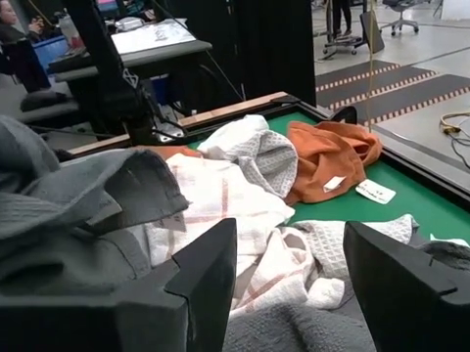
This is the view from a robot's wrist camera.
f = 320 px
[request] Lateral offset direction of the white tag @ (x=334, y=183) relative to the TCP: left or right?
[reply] Right for the white tag @ (x=334, y=183).
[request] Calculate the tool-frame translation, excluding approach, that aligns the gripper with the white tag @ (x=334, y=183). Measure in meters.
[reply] The gripper should go 0.094 m to the right and 0.119 m down.
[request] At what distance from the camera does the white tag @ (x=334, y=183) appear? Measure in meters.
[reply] It's 0.472 m away.
